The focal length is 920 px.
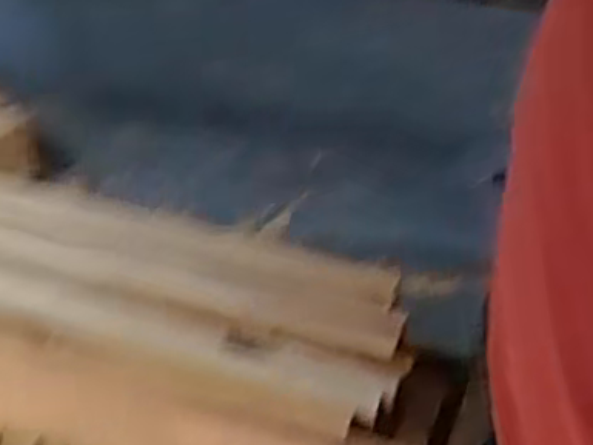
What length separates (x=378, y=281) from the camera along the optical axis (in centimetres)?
72.4

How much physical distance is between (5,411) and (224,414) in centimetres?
16.2

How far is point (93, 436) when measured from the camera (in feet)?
2.09

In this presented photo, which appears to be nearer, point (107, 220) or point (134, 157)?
point (107, 220)

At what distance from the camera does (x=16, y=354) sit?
25.88 inches

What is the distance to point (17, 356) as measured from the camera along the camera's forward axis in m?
0.66

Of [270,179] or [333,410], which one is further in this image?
[270,179]

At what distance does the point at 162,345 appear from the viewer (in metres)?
0.66

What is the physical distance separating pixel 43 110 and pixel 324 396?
0.76 meters

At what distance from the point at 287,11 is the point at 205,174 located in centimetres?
49.9

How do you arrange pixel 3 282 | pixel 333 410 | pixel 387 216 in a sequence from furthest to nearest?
1. pixel 387 216
2. pixel 3 282
3. pixel 333 410

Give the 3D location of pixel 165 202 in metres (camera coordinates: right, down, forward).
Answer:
(-0.143, -0.022, 1.012)

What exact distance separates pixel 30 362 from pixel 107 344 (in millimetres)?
57

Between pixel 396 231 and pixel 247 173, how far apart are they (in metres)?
0.20

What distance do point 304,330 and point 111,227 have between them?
0.637 feet

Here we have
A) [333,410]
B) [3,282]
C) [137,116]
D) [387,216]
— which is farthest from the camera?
[137,116]

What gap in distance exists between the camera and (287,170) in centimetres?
109.0

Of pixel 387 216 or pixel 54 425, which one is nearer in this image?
pixel 54 425

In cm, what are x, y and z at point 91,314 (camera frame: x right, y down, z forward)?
(-15.2, 6.8, 67.6)

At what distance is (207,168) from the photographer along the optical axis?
107.6 centimetres

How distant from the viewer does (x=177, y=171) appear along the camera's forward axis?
1.07m

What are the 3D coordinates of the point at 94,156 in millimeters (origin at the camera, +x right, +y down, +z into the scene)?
(-234, -76, 1073)

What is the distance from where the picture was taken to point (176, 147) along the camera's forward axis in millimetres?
1115
